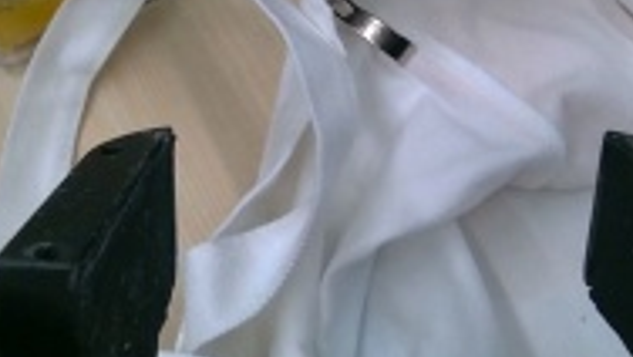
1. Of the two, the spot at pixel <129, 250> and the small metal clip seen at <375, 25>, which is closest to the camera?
the spot at pixel <129, 250>
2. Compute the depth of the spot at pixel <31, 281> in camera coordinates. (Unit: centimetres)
6.8 centimeters
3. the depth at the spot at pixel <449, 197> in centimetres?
20.7 centimeters
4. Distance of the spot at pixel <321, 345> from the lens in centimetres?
21.0 centimeters
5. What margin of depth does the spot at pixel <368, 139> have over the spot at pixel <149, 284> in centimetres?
14.7 centimeters
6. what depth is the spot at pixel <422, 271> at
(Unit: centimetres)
22.4 centimeters
